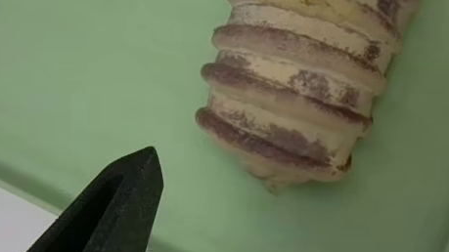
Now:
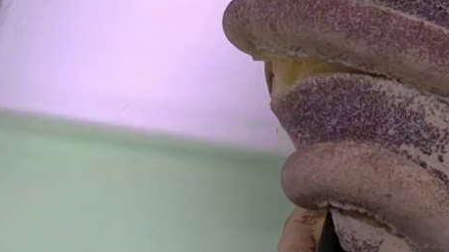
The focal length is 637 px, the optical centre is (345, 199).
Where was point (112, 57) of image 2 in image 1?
out of view
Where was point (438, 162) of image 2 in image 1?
moved
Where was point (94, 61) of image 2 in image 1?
out of view
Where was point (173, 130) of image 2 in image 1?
out of view
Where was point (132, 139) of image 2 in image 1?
out of view
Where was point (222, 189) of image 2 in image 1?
out of view
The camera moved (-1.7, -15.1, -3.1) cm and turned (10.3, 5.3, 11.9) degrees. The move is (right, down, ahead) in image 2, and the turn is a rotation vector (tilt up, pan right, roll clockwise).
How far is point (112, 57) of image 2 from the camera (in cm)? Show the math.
In image 1: out of view, so can't triangulate
Depth by eye ≈ 36.4 cm
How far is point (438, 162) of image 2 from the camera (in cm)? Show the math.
In image 1: it moved, so can't triangulate
Depth by eye ≈ 9.3 cm
